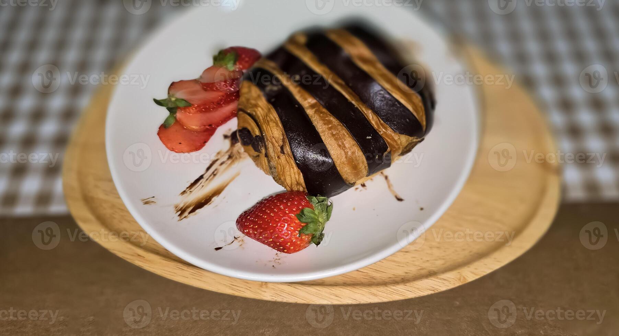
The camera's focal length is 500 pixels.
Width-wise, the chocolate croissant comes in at 3.3 inches.
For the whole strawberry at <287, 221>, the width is 1.2 inches.
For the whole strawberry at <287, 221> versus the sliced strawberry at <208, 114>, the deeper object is the sliced strawberry.
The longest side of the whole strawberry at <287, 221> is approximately 1.8 inches.
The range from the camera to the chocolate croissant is 10.0 inches.
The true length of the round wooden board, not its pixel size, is 10.4 inches.
